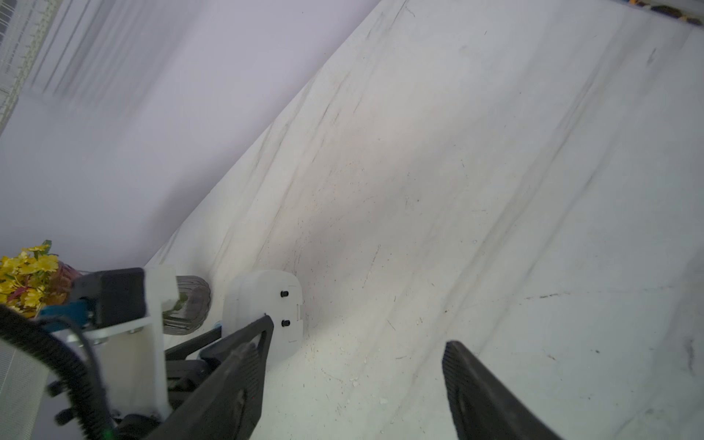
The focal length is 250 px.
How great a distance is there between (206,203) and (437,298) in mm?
588

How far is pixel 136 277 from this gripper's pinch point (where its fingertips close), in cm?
15.1

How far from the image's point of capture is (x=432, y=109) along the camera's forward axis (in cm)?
32.9

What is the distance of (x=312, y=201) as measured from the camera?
40.5 centimetres

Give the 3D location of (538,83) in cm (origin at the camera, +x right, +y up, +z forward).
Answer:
(20.5, 13.1, 26.4)

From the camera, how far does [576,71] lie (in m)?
0.247

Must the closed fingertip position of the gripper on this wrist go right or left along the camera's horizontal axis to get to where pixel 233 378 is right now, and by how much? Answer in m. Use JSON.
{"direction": "left", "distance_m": 0.037}

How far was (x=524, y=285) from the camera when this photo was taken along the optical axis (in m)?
0.218

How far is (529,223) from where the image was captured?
231mm

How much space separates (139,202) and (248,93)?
1.244ft

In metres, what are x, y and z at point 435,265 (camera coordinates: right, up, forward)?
(0.095, -0.051, 0.267)

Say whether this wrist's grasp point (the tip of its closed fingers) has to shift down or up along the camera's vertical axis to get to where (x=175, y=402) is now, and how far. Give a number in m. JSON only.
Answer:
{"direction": "down", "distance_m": 0.062}

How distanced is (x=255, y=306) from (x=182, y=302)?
28.5 cm

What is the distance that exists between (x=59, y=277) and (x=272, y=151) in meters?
0.361

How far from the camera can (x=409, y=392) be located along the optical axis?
0.799 feet

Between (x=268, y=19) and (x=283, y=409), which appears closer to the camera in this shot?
(x=283, y=409)

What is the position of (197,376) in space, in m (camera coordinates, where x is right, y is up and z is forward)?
(-0.105, -0.106, 0.173)

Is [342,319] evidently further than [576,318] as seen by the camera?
Yes

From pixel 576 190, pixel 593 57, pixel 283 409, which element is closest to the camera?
pixel 576 190

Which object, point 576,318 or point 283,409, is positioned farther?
point 283,409

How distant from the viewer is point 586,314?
192 millimetres

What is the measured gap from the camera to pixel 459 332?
23.6 centimetres

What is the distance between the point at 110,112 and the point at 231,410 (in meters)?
0.602

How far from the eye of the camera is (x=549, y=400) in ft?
0.621

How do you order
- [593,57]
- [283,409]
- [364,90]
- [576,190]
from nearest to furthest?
[576,190], [593,57], [283,409], [364,90]

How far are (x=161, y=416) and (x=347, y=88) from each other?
1.491 ft

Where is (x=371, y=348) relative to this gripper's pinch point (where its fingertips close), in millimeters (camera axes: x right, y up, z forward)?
(27, -90, 182)
